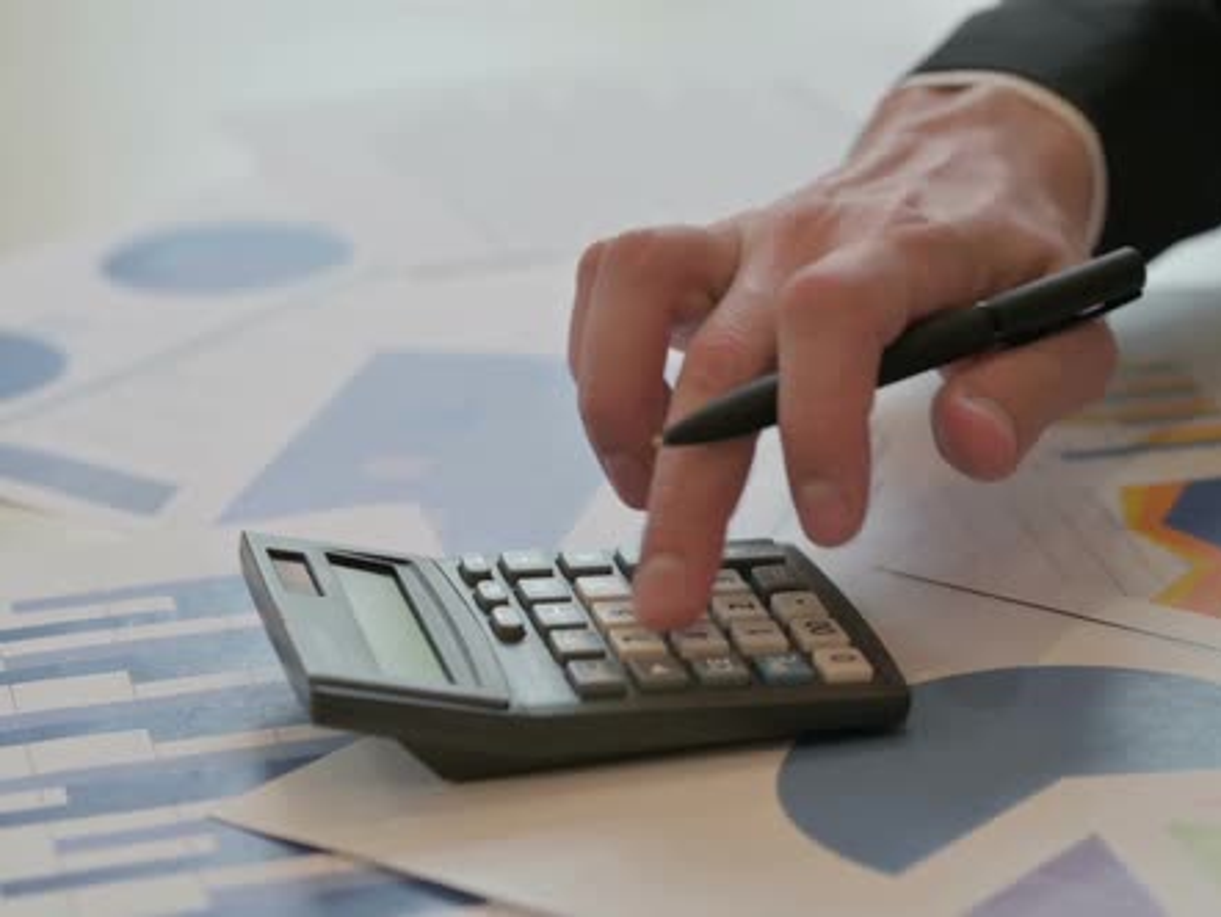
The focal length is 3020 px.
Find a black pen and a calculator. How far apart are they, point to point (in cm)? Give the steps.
Black pen: pixel (946, 338), depth ≈ 68.4 cm
Calculator: pixel (562, 655), depth ≈ 62.6 cm
Offset in the image plane ≈ 10.7 cm
Depth offset = 68.4 - 62.6 = 5.8 cm
Straight-line distance = √(offset in the image plane² + depth offset²) = √(10.7² + 5.8²) = 12.2 cm
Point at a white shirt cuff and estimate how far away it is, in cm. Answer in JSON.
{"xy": [1053, 109], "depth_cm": 79.6}
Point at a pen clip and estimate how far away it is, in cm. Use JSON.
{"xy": [1067, 321], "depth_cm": 70.9}
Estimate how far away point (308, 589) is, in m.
0.632
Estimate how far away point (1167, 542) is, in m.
0.720
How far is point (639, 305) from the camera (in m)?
0.688
